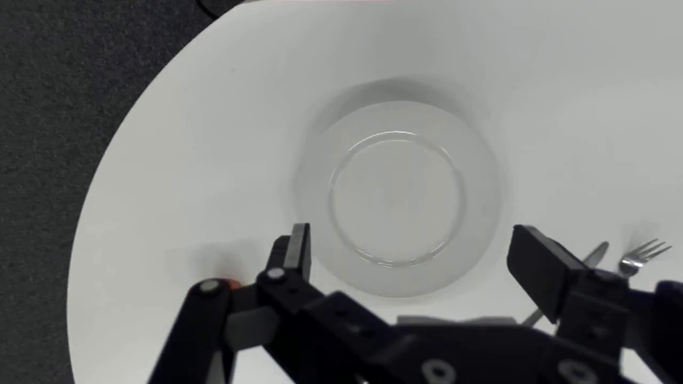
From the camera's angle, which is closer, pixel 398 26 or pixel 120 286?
pixel 398 26

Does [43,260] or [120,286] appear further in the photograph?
[43,260]

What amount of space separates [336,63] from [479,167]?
0.713 feet

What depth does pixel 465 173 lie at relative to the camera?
452mm

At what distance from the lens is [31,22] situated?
4.093 ft

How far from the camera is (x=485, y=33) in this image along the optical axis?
1.414 feet

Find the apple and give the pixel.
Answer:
(233, 284)

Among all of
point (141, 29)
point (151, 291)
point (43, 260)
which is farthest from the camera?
point (43, 260)

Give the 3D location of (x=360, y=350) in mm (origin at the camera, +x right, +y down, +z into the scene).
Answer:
(5, 34, 78)

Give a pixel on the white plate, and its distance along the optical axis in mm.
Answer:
(397,199), 474 mm

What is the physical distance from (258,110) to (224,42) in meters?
0.094

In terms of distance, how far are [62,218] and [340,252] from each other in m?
1.359

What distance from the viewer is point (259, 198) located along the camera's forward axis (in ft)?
1.644

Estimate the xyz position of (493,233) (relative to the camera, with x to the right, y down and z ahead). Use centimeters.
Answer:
(19.5, 5.2, 45.2)

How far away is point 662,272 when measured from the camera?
0.457m

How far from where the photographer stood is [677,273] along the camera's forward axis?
455 millimetres

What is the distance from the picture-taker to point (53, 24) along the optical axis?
1.241 metres

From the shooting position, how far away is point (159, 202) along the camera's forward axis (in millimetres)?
517

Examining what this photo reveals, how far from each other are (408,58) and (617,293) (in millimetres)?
390
